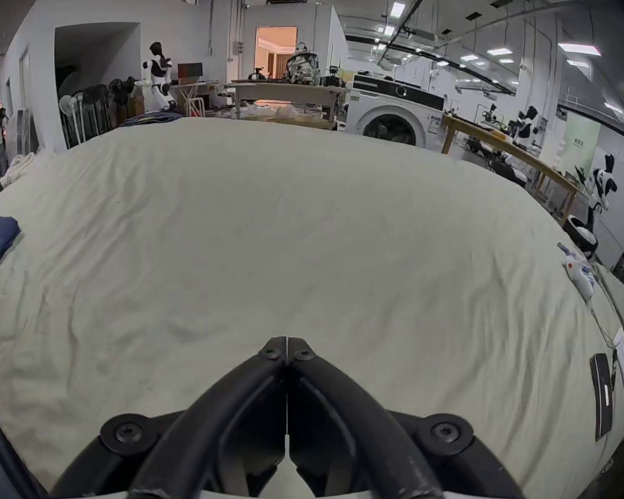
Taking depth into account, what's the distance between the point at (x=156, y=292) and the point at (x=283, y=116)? Approximately 1882 mm.
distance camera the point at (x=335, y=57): Approximately 5087 mm.
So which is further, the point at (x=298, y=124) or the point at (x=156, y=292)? The point at (x=298, y=124).
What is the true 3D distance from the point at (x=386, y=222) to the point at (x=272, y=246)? Approximately 185 mm.
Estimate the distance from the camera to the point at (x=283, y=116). Approximately 1682 mm.
